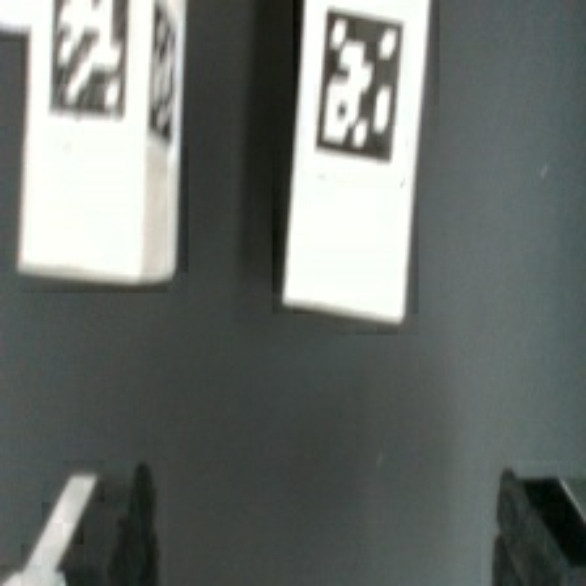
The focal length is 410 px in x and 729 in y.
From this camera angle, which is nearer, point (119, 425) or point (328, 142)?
point (328, 142)

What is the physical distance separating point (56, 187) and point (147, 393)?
0.158 feet

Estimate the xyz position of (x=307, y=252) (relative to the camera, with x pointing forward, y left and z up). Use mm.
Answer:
(105, -3, 5)

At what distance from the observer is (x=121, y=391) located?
0.137 m

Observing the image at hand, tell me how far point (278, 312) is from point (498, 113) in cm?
8.0

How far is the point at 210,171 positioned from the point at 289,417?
0.173 ft

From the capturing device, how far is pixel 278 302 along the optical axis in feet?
0.449

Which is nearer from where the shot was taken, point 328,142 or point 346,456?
point 328,142

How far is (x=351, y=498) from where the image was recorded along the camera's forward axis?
139 millimetres

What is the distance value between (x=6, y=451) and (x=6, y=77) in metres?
0.069

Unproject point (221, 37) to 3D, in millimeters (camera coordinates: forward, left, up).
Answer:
(133, 24, 45)

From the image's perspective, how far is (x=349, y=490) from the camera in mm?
139

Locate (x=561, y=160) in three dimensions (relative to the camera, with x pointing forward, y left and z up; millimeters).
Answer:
(135, -86, 23)

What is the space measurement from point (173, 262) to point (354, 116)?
65 mm

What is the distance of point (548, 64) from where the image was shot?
134mm

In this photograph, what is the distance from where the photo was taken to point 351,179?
0.104 meters

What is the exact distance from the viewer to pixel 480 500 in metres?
0.139

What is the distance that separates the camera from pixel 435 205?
0.136 m

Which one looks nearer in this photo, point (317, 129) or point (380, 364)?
point (317, 129)

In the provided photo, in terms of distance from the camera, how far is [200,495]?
139 mm
